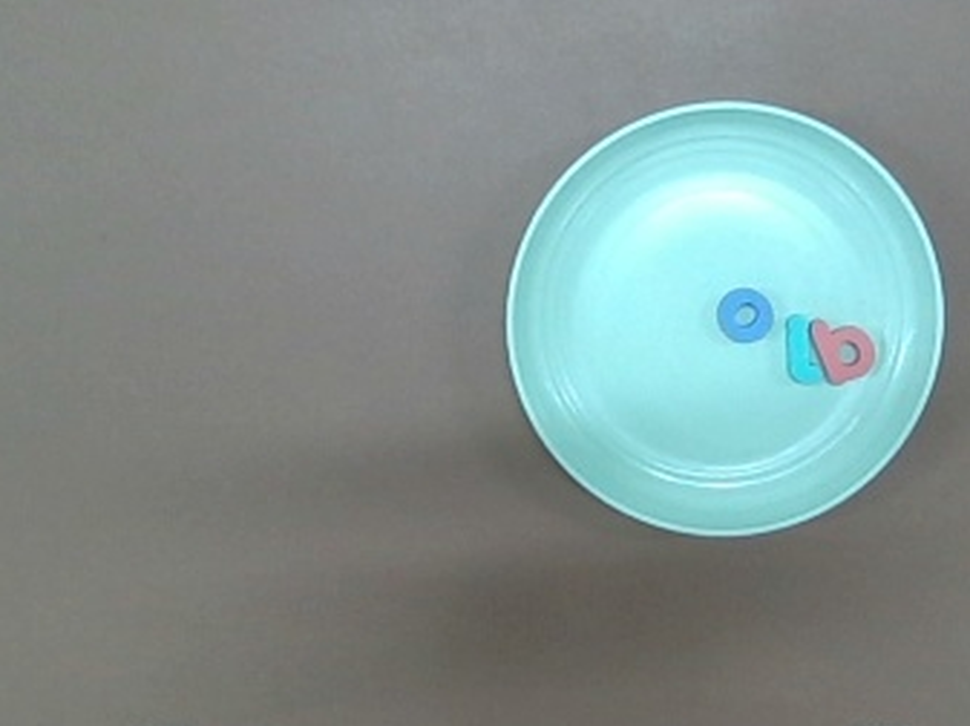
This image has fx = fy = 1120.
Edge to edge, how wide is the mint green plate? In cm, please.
19.6

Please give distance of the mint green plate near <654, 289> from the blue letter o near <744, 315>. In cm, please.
4.4

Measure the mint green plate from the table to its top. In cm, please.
2.2

